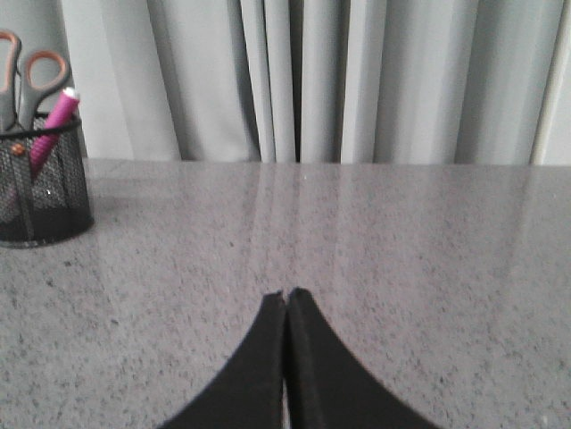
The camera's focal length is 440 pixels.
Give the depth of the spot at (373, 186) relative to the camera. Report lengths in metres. 0.518 metres
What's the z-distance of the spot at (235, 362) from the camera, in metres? 0.080 metres
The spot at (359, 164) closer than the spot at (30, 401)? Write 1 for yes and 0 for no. 0
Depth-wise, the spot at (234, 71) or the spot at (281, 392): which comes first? The spot at (281, 392)
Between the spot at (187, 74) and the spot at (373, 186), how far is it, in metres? 0.303 metres
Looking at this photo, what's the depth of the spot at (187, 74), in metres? 0.609 metres
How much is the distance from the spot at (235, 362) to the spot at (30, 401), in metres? 0.189 metres
